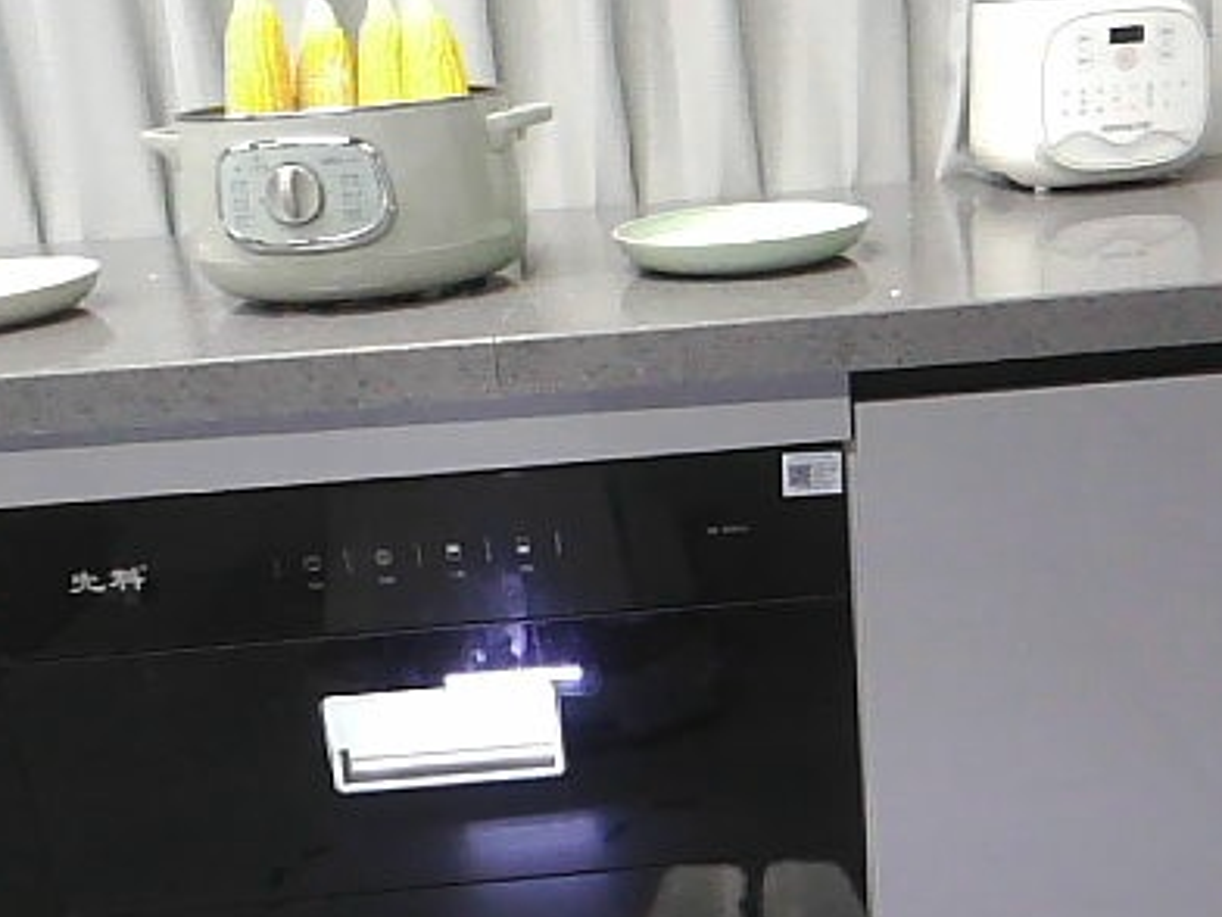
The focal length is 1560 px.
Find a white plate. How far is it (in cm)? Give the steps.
Location: (802, 238)
Edges: (622, 246), (861, 231)
Apparent span = √((861 − 622)² + (246 − 231)²) = 239 px
Actual span ≈ 17.5 cm
Distance from the camera = focal length × actual span / apparent span = 1560 × 17.5 / 239 = 114.2 cm
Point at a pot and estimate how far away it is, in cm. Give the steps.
Location: (338, 204)
Edges: (177, 211), (520, 188)
Apparent span = √((520 − 177)² + (211 − 188)²) = 344 px
Actual span ≈ 24.2 cm
Distance from the camera = focal length × actual span / apparent span = 1560 × 24.2 / 344 = 109.7 cm
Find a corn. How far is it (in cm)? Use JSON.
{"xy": [254, 42], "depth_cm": 116.7}
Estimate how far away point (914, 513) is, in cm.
105.1
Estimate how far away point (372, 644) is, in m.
1.078
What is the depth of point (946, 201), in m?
1.437
